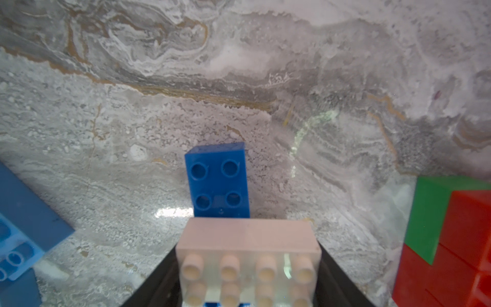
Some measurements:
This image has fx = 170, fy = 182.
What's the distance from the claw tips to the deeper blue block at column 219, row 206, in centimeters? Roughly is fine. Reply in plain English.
The gap from the gripper tips to the deeper blue block at column 219, row 206 is around 3 cm.
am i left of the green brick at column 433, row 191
yes
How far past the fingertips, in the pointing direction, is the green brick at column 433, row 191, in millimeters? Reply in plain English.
Measured along the approach axis, the fingertips are short of the green brick at column 433, row 191 by 22 mm.
